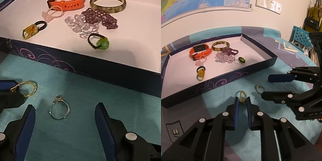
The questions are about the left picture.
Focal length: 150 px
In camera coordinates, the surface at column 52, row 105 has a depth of 13.9 centimetres.
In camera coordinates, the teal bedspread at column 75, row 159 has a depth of 10.8 centimetres.
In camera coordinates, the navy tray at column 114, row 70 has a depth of 12.6 centimetres.
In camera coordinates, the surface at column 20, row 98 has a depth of 13.7 centimetres.
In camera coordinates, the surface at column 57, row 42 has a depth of 19.0 centimetres.
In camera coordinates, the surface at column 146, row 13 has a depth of 20.9 centimetres.
